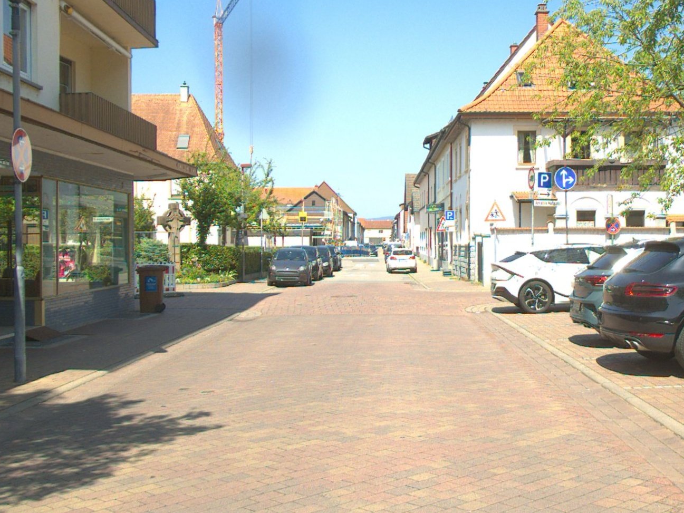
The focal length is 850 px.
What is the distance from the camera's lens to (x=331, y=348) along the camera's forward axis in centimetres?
1289

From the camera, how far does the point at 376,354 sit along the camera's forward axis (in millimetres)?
12084

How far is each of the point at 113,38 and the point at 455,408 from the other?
1471 cm

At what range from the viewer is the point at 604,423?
7.21m

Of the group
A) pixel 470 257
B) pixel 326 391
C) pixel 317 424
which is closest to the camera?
pixel 317 424

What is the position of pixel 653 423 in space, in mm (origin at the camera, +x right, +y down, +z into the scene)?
(2720, 1394, 7283)

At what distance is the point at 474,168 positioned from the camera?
115 feet

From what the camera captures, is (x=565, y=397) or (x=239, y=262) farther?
(x=239, y=262)

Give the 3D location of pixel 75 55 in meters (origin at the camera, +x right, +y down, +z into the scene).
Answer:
(-6.12, -4.43, 20.17)

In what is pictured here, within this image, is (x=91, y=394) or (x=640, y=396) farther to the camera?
(x=91, y=394)

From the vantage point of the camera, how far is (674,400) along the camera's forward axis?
8074 mm

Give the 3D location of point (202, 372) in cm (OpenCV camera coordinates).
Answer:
(-174, 138, 1087)

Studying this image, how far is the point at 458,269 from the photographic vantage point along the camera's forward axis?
125 ft

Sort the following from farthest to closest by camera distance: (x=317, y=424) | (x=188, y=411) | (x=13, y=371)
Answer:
1. (x=13, y=371)
2. (x=188, y=411)
3. (x=317, y=424)

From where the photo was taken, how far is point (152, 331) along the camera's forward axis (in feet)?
52.7

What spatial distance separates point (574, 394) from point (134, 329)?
9.99 meters

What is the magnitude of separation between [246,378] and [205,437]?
3.11m

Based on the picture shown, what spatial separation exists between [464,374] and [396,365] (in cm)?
111

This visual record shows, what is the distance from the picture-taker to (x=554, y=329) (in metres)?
15.5

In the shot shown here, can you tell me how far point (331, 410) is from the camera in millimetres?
8011

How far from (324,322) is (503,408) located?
9.72 metres

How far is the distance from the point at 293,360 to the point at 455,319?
732 centimetres

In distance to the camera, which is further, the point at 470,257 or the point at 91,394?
the point at 470,257
